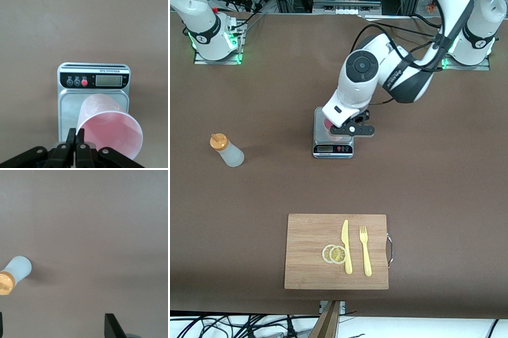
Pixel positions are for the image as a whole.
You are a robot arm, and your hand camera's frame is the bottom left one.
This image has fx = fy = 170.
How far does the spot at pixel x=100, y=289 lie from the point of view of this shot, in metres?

0.574

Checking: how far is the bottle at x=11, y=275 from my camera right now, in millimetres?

398

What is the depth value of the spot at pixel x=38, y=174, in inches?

19.3

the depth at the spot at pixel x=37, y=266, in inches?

21.4

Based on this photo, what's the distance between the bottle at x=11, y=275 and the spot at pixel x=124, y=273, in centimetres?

34.2

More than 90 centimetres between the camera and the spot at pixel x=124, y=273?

no

